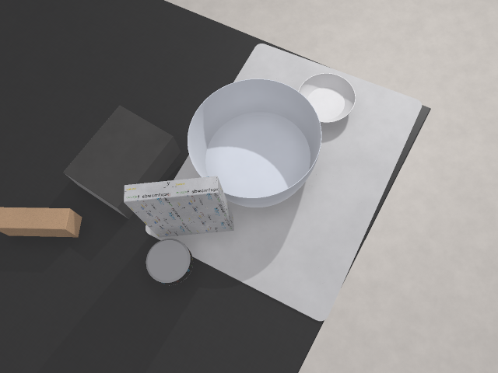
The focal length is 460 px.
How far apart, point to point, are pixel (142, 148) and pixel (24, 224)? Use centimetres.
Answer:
27.0 cm
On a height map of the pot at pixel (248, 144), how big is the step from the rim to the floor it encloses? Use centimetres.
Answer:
9.7 cm
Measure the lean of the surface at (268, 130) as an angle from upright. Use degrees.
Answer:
90 degrees
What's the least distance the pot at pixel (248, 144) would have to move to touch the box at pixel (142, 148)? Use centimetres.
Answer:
4.4 cm
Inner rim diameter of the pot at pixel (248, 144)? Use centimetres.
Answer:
25.2 cm
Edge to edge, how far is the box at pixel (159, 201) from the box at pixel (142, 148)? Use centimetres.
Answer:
6.1 cm
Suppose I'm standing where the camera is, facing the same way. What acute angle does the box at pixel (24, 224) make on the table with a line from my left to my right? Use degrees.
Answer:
3 degrees
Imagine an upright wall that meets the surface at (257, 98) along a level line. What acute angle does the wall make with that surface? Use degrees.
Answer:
11 degrees
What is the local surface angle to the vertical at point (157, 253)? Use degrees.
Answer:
90 degrees
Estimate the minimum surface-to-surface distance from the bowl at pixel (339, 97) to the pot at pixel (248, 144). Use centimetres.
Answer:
1.5 cm
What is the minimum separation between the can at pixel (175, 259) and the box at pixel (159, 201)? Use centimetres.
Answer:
1.3 cm
